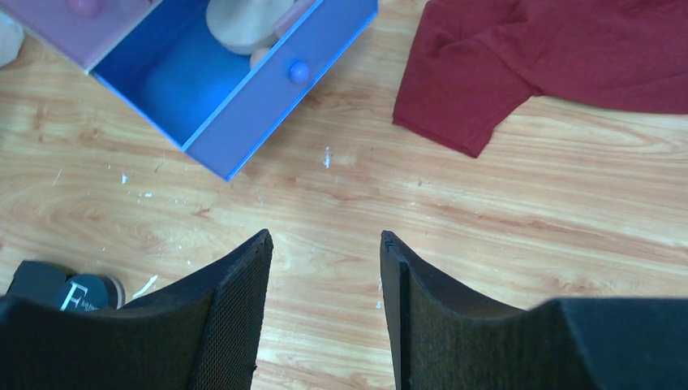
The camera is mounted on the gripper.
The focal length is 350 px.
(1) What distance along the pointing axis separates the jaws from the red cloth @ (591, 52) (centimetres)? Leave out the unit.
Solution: 28.7
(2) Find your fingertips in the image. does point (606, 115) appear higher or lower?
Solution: higher
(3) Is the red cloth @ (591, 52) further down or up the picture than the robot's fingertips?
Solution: up
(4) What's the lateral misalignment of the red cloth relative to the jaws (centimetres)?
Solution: 28.3 to the right
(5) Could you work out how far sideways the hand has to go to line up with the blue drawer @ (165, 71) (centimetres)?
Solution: 16.8 to the left
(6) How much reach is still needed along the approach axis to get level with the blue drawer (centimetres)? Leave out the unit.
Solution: 23.2
